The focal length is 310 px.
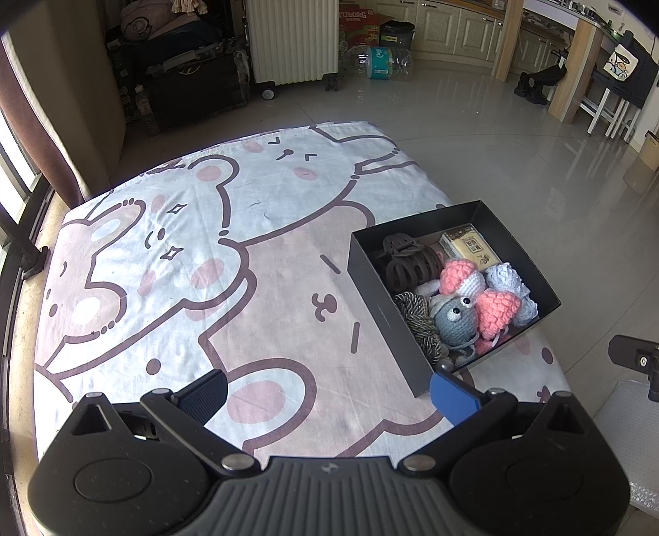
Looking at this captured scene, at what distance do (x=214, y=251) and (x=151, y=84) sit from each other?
3.059 ft

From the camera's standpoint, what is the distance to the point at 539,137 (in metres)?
1.00

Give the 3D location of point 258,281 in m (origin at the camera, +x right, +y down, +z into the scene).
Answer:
(-0.087, -0.024, 0.376)

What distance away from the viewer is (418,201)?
0.46 metres

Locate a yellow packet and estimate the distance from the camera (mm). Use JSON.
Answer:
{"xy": [470, 248], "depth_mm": 374}

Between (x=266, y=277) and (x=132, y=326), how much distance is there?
19.2 cm

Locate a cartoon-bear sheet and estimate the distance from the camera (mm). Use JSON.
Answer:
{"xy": [198, 264], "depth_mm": 391}

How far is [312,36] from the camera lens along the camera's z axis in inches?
33.76

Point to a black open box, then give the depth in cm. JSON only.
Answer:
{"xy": [373, 289], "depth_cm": 31.9}

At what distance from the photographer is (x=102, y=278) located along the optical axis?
1.266 ft

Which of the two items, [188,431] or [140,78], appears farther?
[140,78]

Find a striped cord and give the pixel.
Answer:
(416, 318)

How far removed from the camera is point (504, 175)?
80.2cm

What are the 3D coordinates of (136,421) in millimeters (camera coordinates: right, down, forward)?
(-63, 39, 81)

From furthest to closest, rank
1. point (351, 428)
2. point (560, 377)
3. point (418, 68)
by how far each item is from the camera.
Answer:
point (418, 68), point (560, 377), point (351, 428)

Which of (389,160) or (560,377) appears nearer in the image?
(560,377)

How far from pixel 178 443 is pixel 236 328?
0.936ft

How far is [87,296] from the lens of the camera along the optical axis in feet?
1.22

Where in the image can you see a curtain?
(41, 124)

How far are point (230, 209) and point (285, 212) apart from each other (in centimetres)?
9.0

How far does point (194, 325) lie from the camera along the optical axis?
34.5 centimetres

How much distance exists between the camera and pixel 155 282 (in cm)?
37.8
